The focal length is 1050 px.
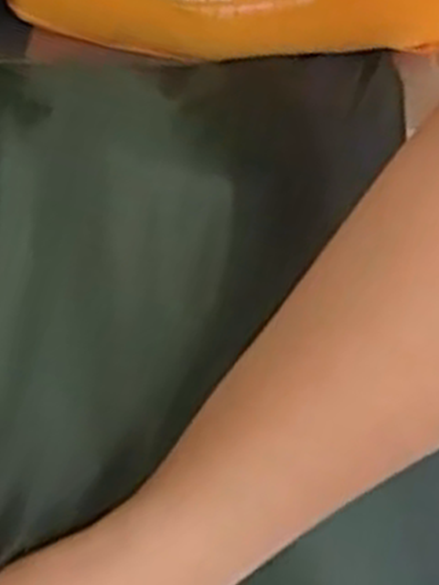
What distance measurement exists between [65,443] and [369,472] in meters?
0.11

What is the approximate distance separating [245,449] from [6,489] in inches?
4.04

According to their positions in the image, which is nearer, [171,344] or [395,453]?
[395,453]

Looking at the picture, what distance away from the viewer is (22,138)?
0.37m

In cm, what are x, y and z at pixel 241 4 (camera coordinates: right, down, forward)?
(0.8, -10.8, 39.1)

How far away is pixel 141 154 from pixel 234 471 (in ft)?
0.42

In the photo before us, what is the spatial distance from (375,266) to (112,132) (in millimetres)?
124

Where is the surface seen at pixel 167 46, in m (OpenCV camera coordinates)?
(-0.023, -0.107, 0.448)

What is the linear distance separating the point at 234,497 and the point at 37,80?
171 millimetres

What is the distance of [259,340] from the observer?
322 mm

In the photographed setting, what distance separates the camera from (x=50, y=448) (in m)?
0.36

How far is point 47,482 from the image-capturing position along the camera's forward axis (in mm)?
365

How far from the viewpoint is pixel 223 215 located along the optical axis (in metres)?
0.38

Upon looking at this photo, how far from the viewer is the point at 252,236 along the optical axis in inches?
15.14

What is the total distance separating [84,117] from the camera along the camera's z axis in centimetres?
37.6

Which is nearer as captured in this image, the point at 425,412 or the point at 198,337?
the point at 425,412

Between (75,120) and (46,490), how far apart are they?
5.20 inches

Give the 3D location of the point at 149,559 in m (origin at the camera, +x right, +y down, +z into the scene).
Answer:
(-0.021, 0.078, 0.311)

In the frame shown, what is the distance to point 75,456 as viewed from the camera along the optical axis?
1.205 feet

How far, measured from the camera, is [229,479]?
0.30m
